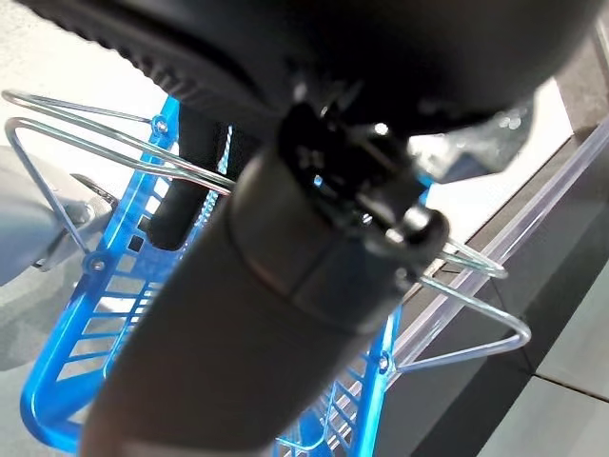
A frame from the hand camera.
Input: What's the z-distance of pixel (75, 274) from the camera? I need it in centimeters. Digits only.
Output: 44.4
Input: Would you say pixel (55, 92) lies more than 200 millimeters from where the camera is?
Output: Yes.
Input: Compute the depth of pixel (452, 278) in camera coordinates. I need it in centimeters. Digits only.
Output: 65.4
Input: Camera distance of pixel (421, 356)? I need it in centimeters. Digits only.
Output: 56.6
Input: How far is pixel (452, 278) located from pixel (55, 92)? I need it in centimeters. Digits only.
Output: 84.7
